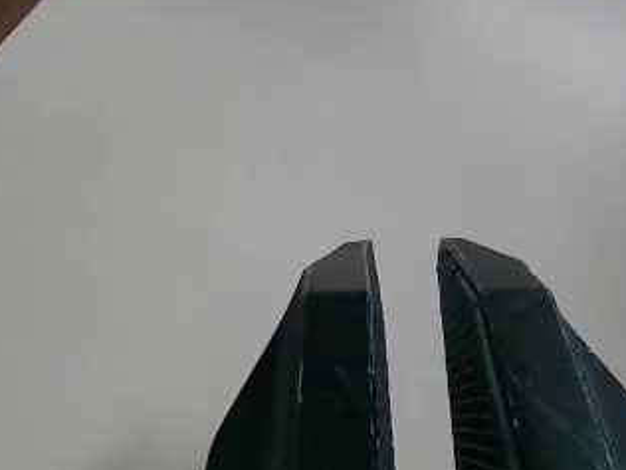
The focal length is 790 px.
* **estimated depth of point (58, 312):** 163 mm.
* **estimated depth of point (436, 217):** 189 mm.
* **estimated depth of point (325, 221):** 185 mm.
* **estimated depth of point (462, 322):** 84 mm.
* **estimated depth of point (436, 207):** 191 mm.
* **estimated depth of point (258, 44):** 233 mm.
